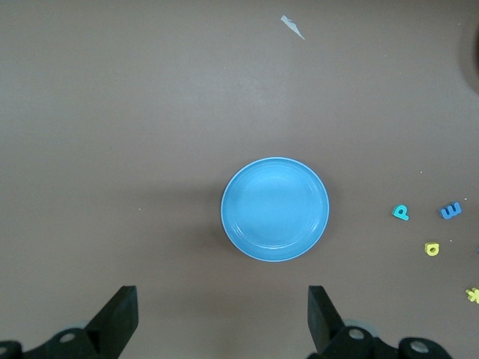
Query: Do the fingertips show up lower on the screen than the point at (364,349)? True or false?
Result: False.
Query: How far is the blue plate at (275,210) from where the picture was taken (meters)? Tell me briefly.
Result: About 0.544 m.
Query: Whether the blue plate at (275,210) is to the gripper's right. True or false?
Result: True.
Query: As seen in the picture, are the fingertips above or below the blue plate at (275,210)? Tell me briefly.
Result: The fingertips appear below the blue plate at (275,210) in the picture.
